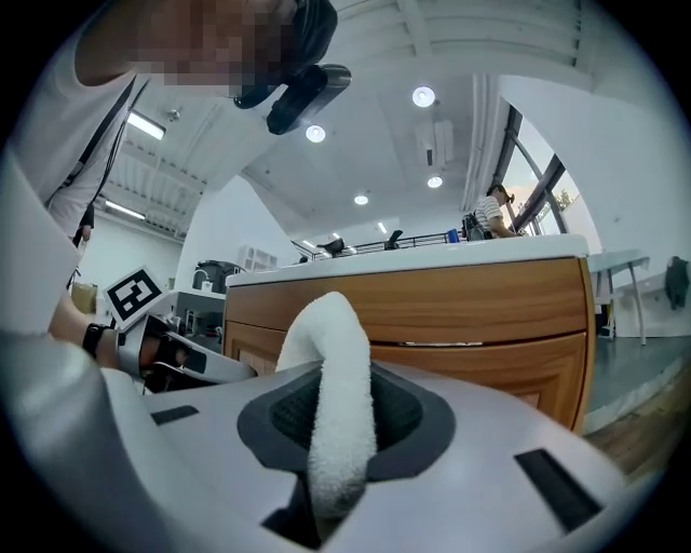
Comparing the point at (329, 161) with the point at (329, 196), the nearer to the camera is the point at (329, 161).
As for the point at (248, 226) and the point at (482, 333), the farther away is the point at (248, 226).
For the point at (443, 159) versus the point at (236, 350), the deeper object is the point at (443, 159).
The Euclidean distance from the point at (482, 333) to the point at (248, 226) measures 4.71 m.
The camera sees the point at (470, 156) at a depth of 3.56 m.
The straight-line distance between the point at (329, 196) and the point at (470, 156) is 5.02 m.
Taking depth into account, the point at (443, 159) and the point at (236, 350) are 6.38 m apart.
